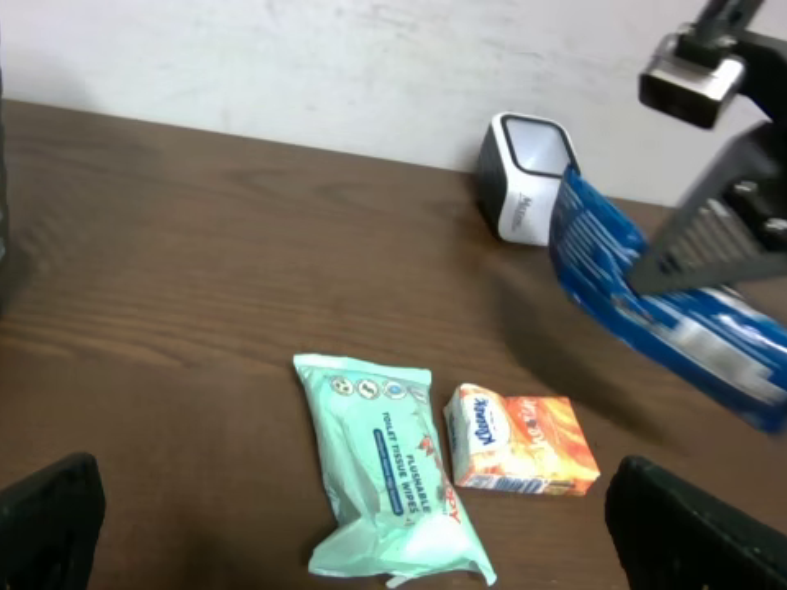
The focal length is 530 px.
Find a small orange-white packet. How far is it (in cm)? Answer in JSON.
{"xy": [520, 451], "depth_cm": 27.6}
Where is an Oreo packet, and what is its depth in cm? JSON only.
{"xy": [725, 346], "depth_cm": 23.3}
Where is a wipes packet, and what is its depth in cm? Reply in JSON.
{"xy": [404, 535], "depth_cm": 23.0}
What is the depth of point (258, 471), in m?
0.270
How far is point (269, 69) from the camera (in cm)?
54.6
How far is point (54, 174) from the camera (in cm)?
44.6
